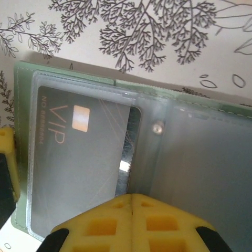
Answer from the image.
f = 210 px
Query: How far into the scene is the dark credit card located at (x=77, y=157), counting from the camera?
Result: 10.3cm
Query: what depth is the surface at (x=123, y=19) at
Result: 8.8cm
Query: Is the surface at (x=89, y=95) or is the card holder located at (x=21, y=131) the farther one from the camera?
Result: the card holder located at (x=21, y=131)
